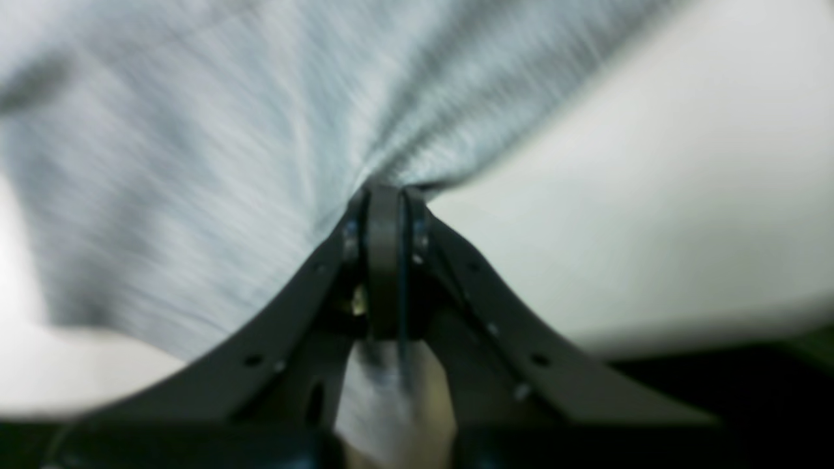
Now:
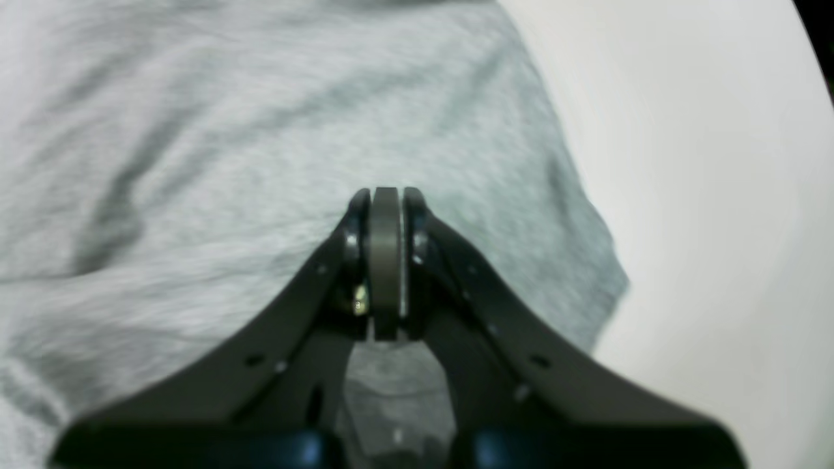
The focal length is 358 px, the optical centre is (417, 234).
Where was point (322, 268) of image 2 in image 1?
on the gripper
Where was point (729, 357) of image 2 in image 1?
out of view
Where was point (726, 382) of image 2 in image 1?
out of view
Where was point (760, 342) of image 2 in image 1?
out of view
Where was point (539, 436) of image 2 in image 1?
on the gripper
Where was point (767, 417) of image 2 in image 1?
out of view
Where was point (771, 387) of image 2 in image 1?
out of view
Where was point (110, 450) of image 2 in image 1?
on the gripper
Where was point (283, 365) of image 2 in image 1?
on the gripper
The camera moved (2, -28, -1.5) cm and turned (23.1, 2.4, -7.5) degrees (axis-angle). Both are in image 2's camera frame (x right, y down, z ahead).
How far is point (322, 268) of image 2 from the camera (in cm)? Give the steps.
Same point in image 1: it moves with the camera, so can't triangulate
Estimated depth ≈ 8.5 cm
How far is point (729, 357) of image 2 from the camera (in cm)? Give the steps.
Same point in image 1: out of view, so can't triangulate
Estimated depth ≈ 17.4 cm
